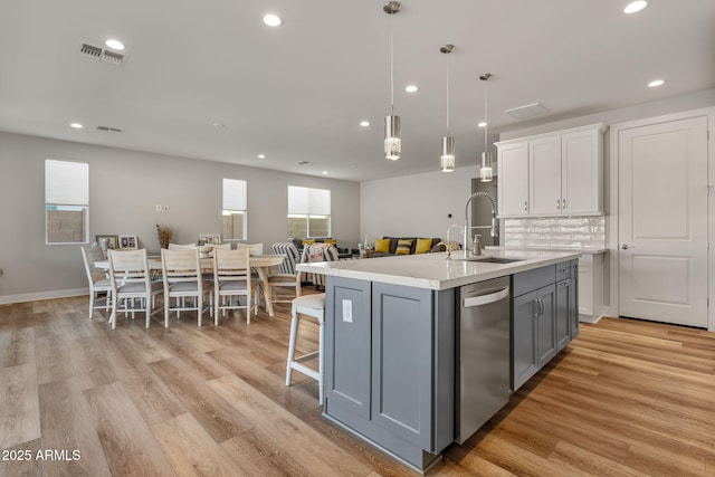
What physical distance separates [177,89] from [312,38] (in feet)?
6.03

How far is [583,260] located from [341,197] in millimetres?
6951

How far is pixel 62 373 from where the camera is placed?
262 centimetres

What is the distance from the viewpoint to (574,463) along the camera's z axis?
1.62m

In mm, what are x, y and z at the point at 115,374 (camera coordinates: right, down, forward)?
(-1858, 1047, 2613)

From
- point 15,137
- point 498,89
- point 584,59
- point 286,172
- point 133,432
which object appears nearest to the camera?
point 133,432

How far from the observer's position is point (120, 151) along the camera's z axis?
20.3 ft

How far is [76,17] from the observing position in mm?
2396

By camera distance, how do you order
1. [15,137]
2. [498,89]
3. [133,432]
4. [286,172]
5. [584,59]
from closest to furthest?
[133,432] → [584,59] → [498,89] → [15,137] → [286,172]

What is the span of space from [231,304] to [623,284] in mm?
5191

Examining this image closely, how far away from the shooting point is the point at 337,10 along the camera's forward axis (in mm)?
2322

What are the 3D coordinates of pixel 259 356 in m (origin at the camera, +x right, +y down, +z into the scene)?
(-0.86, 1.05, 3.01)

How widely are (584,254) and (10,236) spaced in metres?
8.08

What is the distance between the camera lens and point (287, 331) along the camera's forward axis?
3.77 m

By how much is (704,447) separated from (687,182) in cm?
327

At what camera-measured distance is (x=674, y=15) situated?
2.38 m

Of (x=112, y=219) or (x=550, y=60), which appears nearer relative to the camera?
(x=550, y=60)

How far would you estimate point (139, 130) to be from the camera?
16.6ft

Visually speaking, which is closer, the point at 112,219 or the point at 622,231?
the point at 622,231

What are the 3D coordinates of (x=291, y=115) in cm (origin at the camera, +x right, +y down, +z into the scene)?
(-87, -162, 447)

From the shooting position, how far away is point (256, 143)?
588 cm

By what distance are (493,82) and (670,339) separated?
3.17 meters

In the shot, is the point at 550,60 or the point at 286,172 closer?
the point at 550,60
